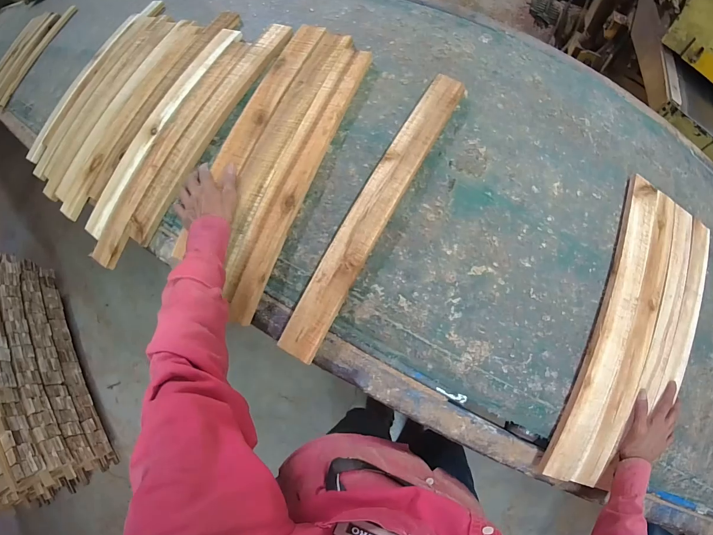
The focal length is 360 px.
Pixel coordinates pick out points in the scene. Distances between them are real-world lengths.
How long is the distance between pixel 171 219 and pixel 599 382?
29.39 inches

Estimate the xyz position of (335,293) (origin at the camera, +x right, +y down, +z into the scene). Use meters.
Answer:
(-0.029, 0.036, 0.499)

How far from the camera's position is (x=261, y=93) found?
0.581 meters

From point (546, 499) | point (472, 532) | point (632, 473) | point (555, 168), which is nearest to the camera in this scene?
point (472, 532)

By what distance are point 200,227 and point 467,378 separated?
16.92 inches

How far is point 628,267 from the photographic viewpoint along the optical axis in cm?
45.8

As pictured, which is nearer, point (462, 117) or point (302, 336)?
point (302, 336)

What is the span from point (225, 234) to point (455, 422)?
1.381 feet

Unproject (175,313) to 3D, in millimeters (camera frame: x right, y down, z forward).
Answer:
(-200, 49, 363)

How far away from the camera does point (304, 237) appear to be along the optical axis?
0.547m

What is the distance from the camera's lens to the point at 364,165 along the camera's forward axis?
556 mm

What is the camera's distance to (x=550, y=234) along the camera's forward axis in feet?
1.665

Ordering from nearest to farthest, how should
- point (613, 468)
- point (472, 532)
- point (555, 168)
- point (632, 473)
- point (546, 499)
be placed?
point (472, 532) < point (632, 473) < point (613, 468) < point (555, 168) < point (546, 499)

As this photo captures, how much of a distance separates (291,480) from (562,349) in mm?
425

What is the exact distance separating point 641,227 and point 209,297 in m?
0.666

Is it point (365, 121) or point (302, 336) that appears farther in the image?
point (365, 121)

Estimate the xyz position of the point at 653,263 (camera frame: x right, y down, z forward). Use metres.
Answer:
(0.499, -0.011, 0.459)

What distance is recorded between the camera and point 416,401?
48.6cm

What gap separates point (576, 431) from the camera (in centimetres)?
41.9

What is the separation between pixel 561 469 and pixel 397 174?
1.666 ft

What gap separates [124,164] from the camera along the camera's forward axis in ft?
1.909

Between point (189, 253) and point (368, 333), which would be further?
point (368, 333)

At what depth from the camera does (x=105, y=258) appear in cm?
54.5
